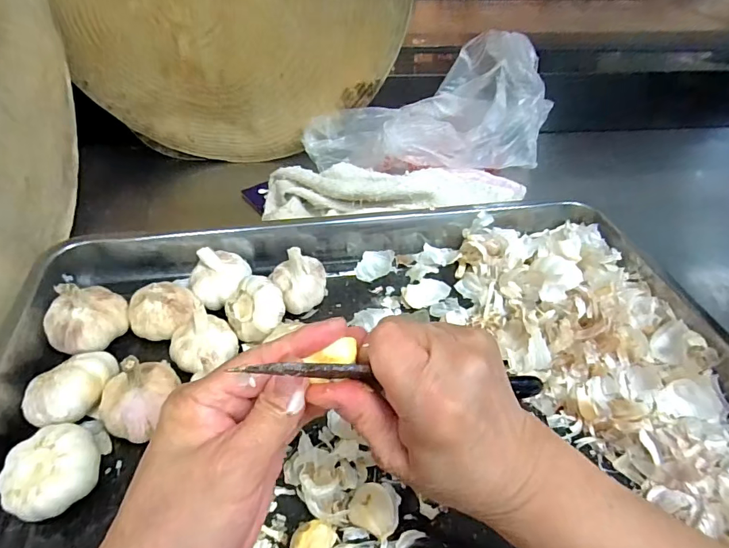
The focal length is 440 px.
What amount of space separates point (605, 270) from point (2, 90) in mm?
596

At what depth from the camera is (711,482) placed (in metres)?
0.31

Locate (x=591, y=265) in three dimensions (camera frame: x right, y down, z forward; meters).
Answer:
(0.231, -0.009, 0.454)

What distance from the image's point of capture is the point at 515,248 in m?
0.47

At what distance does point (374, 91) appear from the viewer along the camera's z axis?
59.3 centimetres

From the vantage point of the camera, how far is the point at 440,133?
535 mm

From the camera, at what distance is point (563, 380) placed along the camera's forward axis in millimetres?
378

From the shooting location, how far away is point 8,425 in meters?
0.34

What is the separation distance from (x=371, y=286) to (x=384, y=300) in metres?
0.02

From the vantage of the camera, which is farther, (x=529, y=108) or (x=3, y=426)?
(x=529, y=108)

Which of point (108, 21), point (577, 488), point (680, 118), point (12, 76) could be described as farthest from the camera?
point (680, 118)

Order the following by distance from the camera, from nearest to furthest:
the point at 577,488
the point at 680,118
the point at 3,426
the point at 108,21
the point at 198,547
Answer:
the point at 198,547, the point at 577,488, the point at 3,426, the point at 108,21, the point at 680,118

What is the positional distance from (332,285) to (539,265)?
0.21 meters

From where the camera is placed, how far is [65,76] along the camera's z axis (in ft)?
1.65

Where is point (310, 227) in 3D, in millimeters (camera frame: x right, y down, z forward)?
(-62, -54, 514)

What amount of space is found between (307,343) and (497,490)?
0.11 meters

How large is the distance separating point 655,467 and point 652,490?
0.02 m

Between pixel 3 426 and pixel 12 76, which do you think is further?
pixel 12 76

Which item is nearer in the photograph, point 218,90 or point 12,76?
point 12,76

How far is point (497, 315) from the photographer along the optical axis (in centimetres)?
42.9

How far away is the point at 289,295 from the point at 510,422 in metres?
0.25

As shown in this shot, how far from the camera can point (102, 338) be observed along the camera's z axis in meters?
0.38

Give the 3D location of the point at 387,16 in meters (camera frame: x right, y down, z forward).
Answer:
(0.028, -0.307, 0.531)
